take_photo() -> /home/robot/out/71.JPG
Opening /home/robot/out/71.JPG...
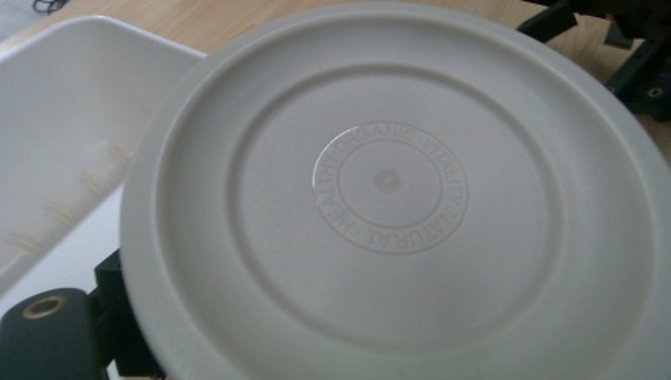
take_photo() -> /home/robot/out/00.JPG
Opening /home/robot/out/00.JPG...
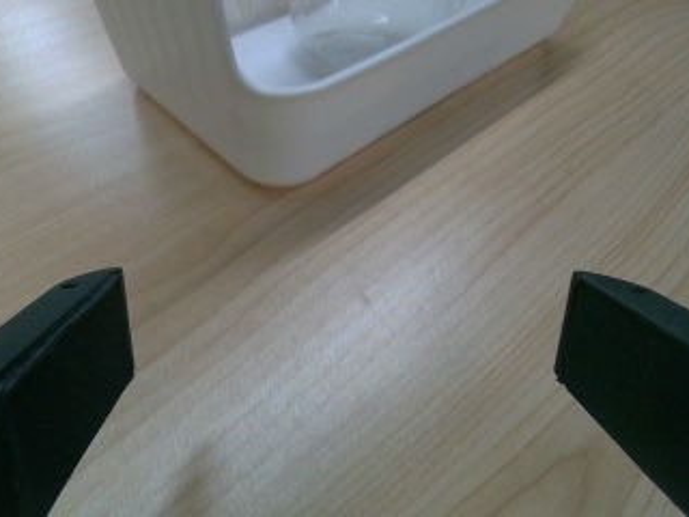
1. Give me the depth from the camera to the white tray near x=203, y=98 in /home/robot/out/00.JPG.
The depth is 16.4cm.
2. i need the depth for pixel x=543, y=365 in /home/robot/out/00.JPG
I'd estimate 15.3cm.
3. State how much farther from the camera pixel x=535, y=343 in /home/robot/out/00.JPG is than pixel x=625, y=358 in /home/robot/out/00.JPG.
Looks like 7.6cm.
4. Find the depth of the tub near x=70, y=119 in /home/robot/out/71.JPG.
Maybe 20.3cm.
